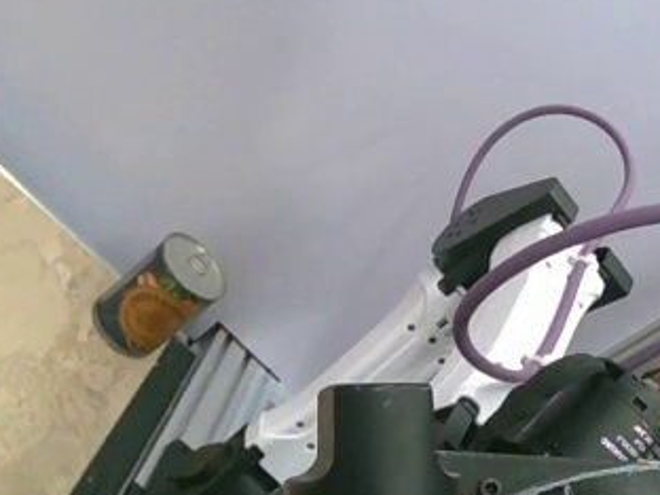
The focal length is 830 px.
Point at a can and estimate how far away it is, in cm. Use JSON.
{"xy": [157, 295], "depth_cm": 75.2}
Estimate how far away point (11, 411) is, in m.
0.655
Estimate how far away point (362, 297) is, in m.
0.892
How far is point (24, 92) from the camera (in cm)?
80.1
